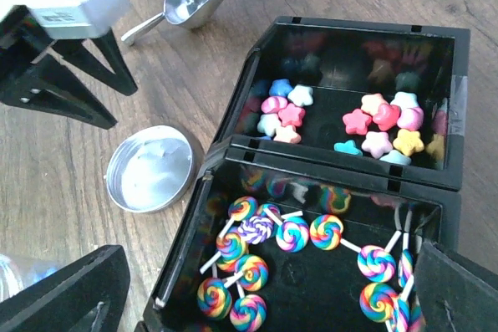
Question: Lateral offset direction of the silver metal lid at x=151, y=167 relative to the TCP: left or right?
Answer: Left.

Question: In a straight line, how far is the black tray at x=337, y=70 from the fingertips? Measure in inches.
Answer: About 9.0 inches.

Question: What forward advance puts the fingertips level with the silver metal lid at x=151, y=167? Measure in inches.
Answer: About 8.1 inches.

